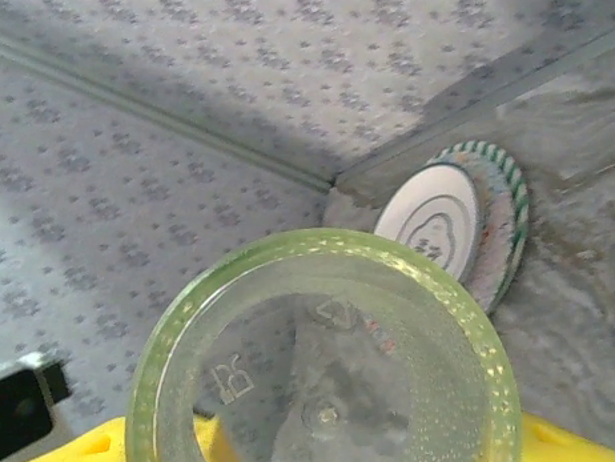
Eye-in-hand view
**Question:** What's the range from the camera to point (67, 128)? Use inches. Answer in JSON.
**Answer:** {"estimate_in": 32.3}

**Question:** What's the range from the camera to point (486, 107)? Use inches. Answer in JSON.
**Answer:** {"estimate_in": 25.5}

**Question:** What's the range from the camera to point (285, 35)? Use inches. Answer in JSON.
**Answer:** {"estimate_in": 25.4}

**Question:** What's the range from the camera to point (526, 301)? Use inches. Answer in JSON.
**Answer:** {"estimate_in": 19.0}

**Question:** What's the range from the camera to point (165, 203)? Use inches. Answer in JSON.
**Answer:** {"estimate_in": 34.3}

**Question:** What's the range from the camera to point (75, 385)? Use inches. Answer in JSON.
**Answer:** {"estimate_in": 29.8}

